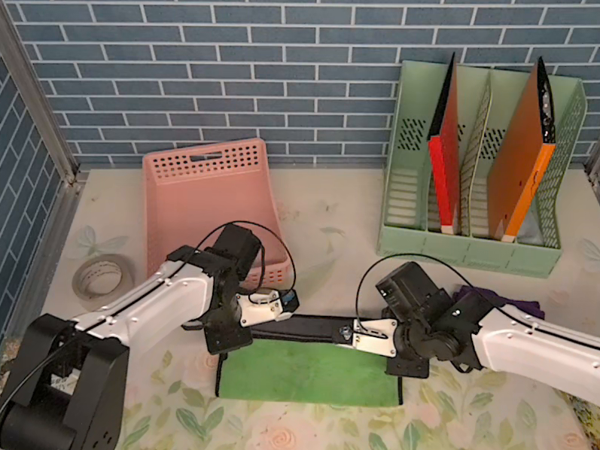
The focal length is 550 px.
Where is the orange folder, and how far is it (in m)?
(513, 186), 0.935 m
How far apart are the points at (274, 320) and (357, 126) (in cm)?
50.2
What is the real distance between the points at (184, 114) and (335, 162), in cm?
34.6
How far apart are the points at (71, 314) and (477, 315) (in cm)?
72.0
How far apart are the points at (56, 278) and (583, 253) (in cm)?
102.9
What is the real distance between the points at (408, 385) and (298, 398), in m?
0.179
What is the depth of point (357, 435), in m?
0.863
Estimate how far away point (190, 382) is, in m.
0.921
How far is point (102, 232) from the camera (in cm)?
112.9
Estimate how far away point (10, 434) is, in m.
0.474
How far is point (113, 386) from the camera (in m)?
0.475
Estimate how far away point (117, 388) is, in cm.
48.2
